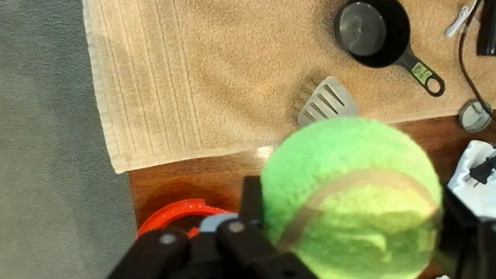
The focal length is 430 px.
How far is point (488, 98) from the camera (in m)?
0.58
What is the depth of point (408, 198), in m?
0.13
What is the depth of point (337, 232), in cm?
13.3
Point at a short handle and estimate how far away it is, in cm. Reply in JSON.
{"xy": [417, 68], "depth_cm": 51.2}
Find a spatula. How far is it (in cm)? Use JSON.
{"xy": [329, 99], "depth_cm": 51.2}
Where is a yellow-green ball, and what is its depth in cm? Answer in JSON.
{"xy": [351, 207], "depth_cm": 13.1}
